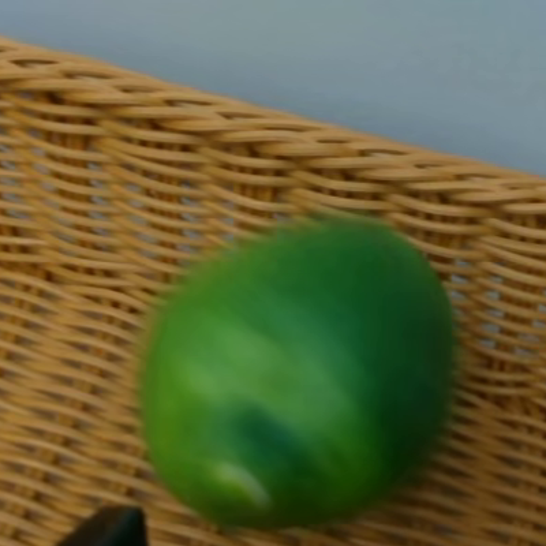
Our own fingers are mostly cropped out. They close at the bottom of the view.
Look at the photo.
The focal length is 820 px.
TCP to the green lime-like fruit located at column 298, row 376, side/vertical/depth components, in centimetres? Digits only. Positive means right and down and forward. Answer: -1.7, -0.4, 4.9
